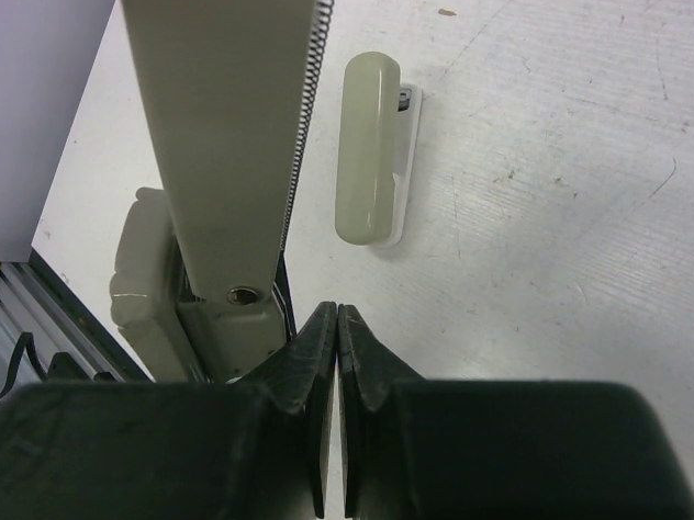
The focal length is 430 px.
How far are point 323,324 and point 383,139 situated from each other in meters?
0.141

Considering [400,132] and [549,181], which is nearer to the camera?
[549,181]

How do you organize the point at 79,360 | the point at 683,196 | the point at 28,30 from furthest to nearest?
the point at 28,30 → the point at 79,360 → the point at 683,196

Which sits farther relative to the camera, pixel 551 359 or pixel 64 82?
pixel 64 82

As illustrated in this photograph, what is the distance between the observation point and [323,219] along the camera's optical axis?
0.969 feet

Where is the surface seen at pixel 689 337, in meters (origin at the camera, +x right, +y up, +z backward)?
(0.150, -0.034, -0.189)

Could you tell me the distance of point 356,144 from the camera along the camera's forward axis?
235mm

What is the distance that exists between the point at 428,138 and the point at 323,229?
91mm

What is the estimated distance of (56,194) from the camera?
492 millimetres

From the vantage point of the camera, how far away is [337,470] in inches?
10.68

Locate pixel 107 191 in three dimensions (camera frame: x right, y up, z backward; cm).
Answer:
(-24.5, 7.0, -43.7)

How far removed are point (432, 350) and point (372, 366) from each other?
167 mm

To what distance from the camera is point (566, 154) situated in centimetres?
22.2

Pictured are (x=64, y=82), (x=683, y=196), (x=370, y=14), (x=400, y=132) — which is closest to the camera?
(x=683, y=196)

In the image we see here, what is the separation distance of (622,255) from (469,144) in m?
0.099

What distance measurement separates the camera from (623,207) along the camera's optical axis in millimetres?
206

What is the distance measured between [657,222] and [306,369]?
192 mm

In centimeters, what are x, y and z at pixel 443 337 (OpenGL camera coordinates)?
(5.4, -4.4, -24.5)

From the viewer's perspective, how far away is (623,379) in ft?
0.655

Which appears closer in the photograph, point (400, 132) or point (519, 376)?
point (519, 376)

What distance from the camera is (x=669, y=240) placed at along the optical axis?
0.196 metres

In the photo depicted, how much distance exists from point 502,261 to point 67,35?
0.553 meters

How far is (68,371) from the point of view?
16.60 inches
